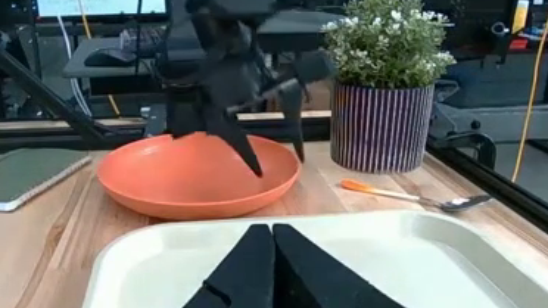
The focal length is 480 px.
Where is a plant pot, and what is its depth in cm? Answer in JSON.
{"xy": [379, 117], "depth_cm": 65.5}
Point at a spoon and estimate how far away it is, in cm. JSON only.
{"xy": [461, 204], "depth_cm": 56.4}
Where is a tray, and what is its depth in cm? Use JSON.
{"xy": [419, 254], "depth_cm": 47.4}
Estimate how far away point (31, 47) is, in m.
3.812
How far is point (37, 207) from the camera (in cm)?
59.2
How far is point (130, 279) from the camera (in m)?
0.435
